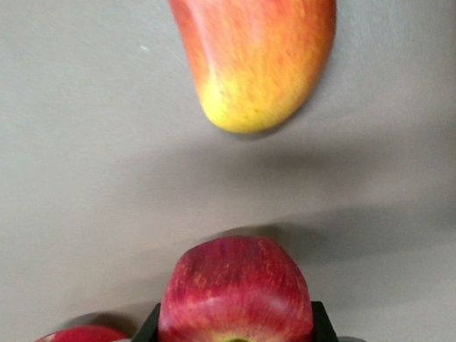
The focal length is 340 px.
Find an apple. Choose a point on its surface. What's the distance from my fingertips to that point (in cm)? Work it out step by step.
Where the fingertips would meet: pixel (240, 318), depth ≈ 16.4 cm
Apple: pixel (236, 317), depth ≈ 12.0 cm
Forward = object depth - fingertip depth = 12.0 - 16.4 = -4.4 cm
Right of the fingertips ≈ 0.1 cm
Down from the fingertips ≈ -1.7 cm
Straight-line distance = sqrt(forward^2 + right^2 + down^2) = sqrt((-4.4)^2 + 0.1^2 + (-1.7)^2) = 4.7 cm
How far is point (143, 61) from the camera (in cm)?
16.3
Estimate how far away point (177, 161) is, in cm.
17.8
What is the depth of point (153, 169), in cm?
18.0
